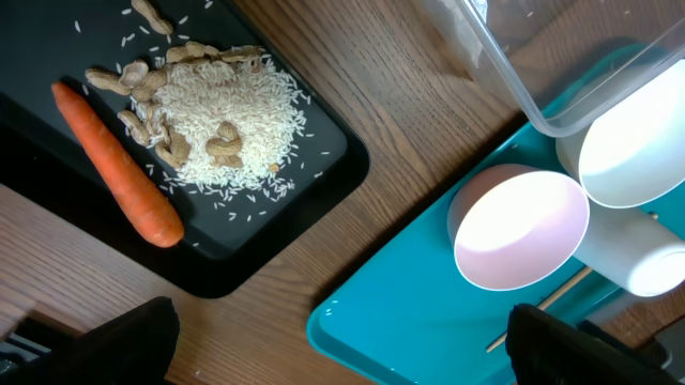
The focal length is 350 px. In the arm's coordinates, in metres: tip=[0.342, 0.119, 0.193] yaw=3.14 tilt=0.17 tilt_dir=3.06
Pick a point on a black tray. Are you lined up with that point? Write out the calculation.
Black tray: at (320, 183)
Where the gripper would land: (302, 123)
Offset right in the image ≈ 0.013 m
Offset up in the image ≈ -0.052 m
Image right, in the arm's axes = (cos(yaw), sin(yaw)) = (cos(3.14), sin(3.14)) = (-1.000, 0.002)
Image up, in the arm's axes = (-sin(yaw), cos(yaw)) = (-0.002, -1.000)
Move = offset right × image right + offset up × image up = 0.013 × (-1.000, 0.002) + (-0.052) × (-0.002, -1.000) = (-0.013, 0.052) m
Target = tip + move = (0.342, 0.119) + (-0.013, 0.052) = (0.329, 0.171) m
Distance to move = √((-0.013)² + 0.052²) = 0.054 m
Lined up (within 0.02 m)? 0.054 ≥ 0.02, so no
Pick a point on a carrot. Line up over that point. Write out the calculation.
Carrot: at (116, 162)
Where the gripper would land: (302, 123)
Offset right in the image ≈ -0.133 m
Offset up in the image ≈ -0.018 m
Image right, in the arm's axes = (cos(yaw), sin(yaw)) = (cos(3.14), sin(3.14)) = (-1.000, 0.002)
Image up, in the arm's axes = (-sin(yaw), cos(yaw)) = (-0.002, -1.000)
Move = offset right × image right + offset up × image up = -0.133 × (-1.000, 0.002) + (-0.018) × (-0.002, -1.000) = (0.133, 0.018) m
Target = tip + move = (0.342, 0.119) + (0.133, 0.018) = (0.475, 0.137) m
Distance to move = √(0.133² + 0.018²) = 0.134 m
Lined up to begin with (within 0.02 m)? 0.134 ≥ 0.02, so no
